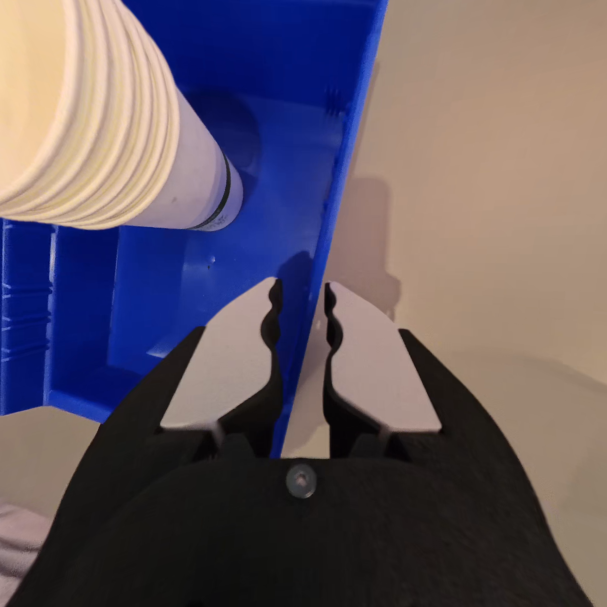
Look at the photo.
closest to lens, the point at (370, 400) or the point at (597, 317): the point at (370, 400)
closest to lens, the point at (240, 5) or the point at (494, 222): the point at (240, 5)
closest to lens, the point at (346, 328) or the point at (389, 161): the point at (346, 328)
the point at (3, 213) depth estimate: 3.2 inches
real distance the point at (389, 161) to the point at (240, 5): 4.9 inches
